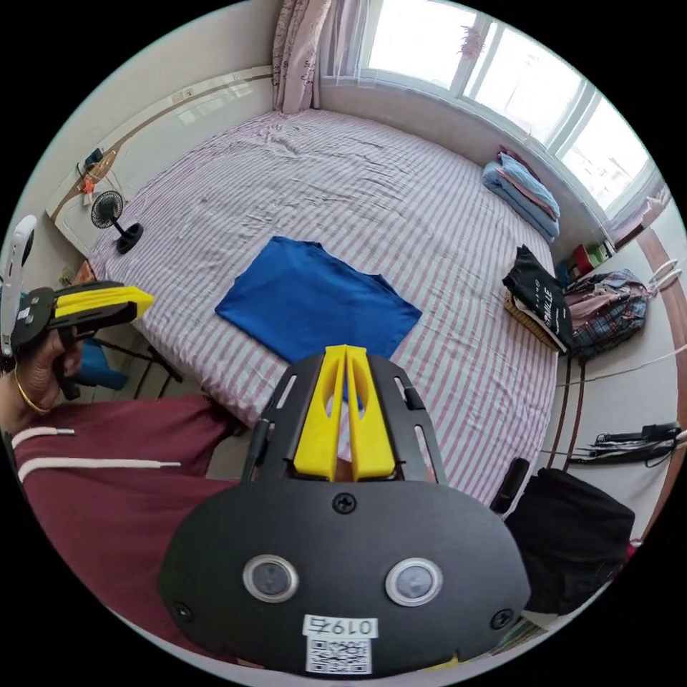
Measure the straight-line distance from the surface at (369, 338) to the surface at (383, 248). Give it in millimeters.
Approximately 357 mm.
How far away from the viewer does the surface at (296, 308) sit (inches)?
Estimated at 22.4 in.
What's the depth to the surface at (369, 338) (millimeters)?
The depth is 558 mm.
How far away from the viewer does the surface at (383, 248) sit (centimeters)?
It's roughly 66.6 cm from the lens.
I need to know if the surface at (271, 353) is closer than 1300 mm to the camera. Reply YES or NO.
YES
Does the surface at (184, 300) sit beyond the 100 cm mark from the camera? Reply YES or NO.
NO
